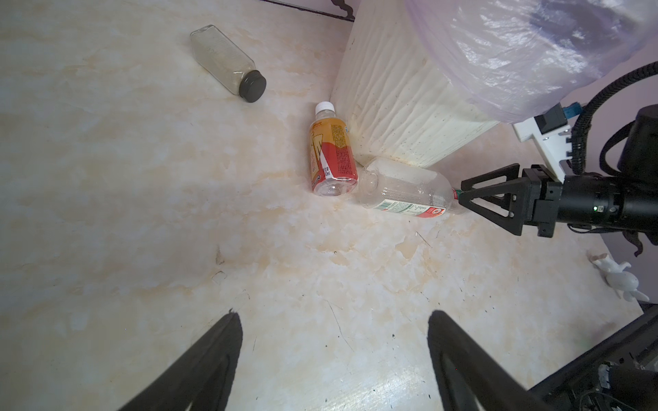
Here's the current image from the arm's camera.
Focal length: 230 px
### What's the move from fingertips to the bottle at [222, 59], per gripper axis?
6.0 in left / 4.2 in up / 12.0 in forward

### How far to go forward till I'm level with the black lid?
11.7 in

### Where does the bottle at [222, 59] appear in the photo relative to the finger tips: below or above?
above

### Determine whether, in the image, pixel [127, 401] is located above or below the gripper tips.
below

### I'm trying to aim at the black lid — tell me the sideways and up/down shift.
4.4 in left / 3.0 in up

